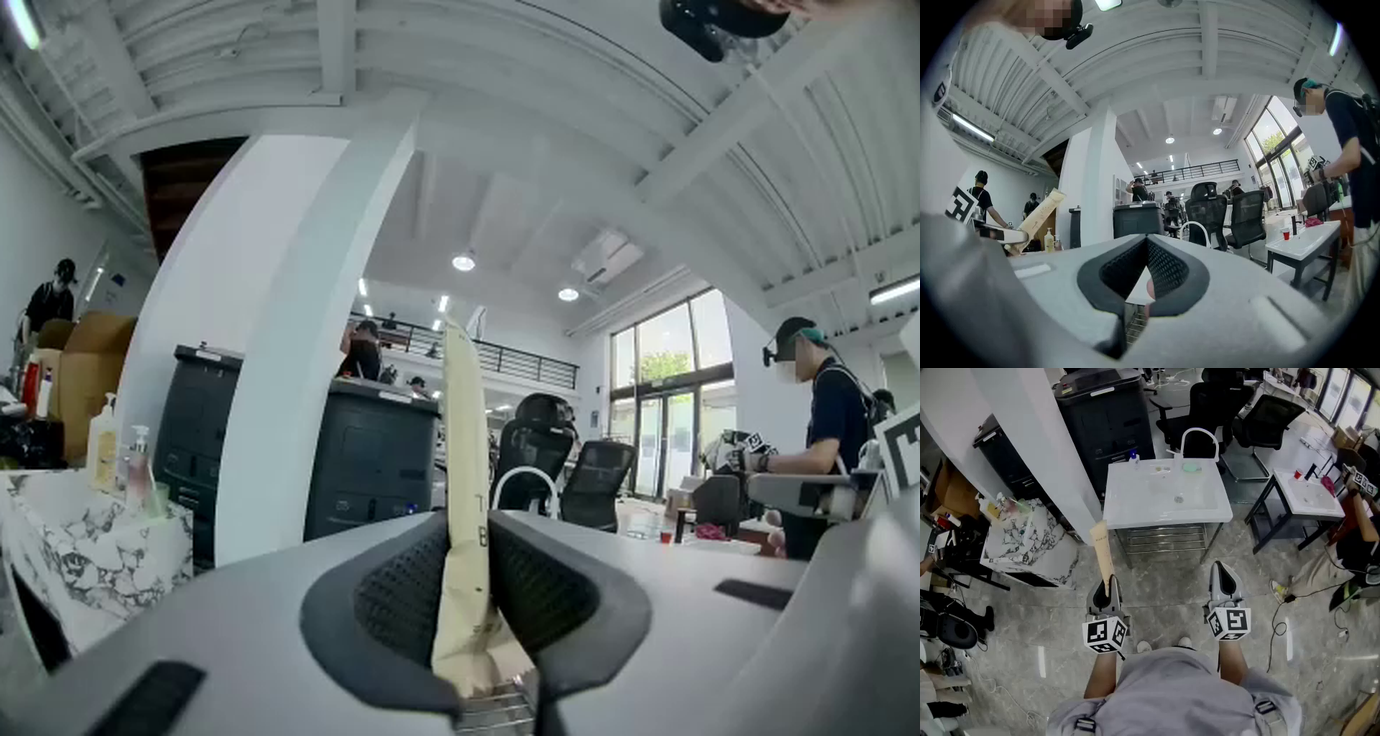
The spot at pixel x=636, y=367 is how far from the tube at pixel x=463, y=465? Give it in millimetres. Return JSON.
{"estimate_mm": 6602}

The spot at pixel x=337, y=239 is how far from the spot at pixel x=306, y=477? Give it in millimetres. Return JSON.
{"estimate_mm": 797}

The spot at pixel x=504, y=276 is how far from the spot at pixel x=298, y=345? Give it in millimetres. Return JSON.
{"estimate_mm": 6564}

